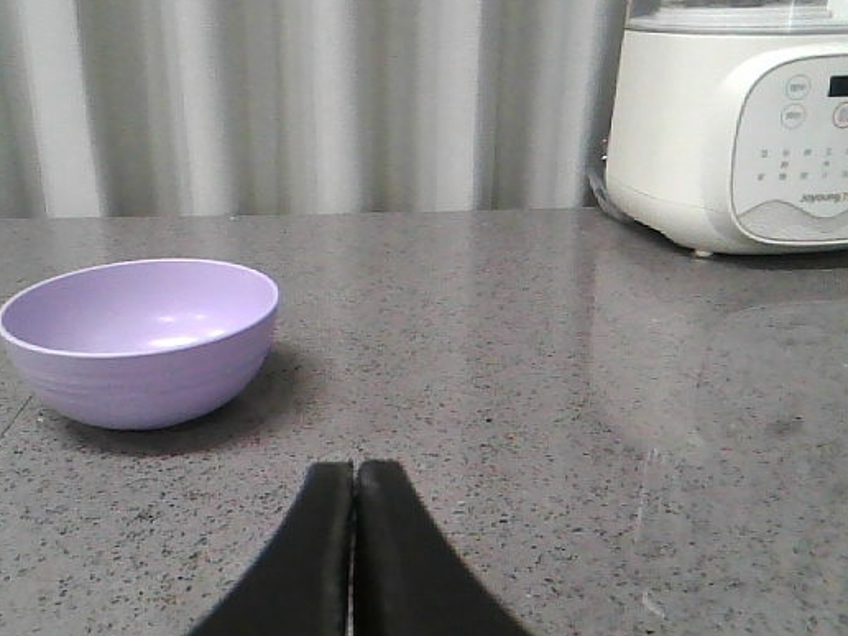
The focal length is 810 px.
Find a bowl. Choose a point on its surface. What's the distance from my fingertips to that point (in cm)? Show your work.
Where the fingertips would meet: pixel (358, 521), depth: about 12.0 cm
Bowl: pixel (97, 368), depth: about 34.2 cm
Ahead = object depth - fingertip depth = 34.2 - 12.0 = 22.2 cm
Right of the fingertips: about -10.9 cm
Down from the fingertips: about -0.9 cm
Total distance = sqrt(ahead^2 + right^2 + down^2) = sqrt(22.2^2 + (-10.9)^2 + (-0.9)^2) = 24.7 cm
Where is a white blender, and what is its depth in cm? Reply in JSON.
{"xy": [746, 142], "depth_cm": 56.1}
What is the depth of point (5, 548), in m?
0.315
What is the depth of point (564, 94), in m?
0.775
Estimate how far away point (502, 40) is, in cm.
76.1
